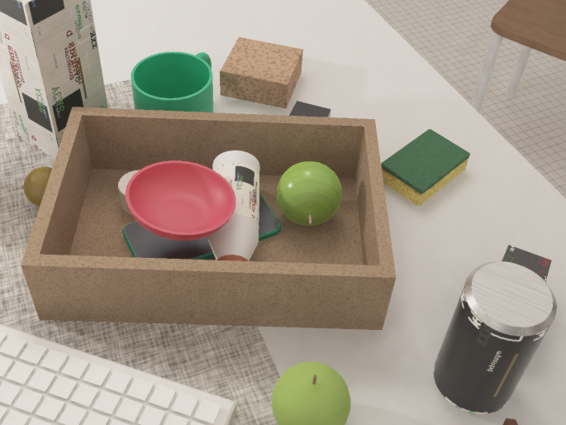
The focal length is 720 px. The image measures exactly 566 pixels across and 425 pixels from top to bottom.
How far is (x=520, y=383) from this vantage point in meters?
0.609

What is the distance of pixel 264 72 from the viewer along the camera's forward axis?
0.831m

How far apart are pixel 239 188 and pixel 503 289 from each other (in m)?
0.258

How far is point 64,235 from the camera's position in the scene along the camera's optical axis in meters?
0.656

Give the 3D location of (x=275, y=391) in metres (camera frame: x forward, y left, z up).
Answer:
(0.548, 0.006, -0.136)

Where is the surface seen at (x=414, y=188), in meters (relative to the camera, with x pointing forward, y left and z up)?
(0.733, -0.134, 0.024)

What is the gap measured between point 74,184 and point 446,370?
14.86 inches

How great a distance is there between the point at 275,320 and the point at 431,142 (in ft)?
0.922

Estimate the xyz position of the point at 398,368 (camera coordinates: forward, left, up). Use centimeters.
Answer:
(61.3, -9.8, -13.2)

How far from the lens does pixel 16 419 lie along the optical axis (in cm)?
54.6

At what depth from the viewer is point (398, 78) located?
2.941 feet

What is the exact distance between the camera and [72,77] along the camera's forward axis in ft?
2.339

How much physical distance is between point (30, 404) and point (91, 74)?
0.339 m

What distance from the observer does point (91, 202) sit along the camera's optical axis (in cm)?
72.2

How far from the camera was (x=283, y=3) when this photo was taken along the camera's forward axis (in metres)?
1.002

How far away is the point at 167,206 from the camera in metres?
0.650

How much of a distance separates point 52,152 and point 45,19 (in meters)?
0.158
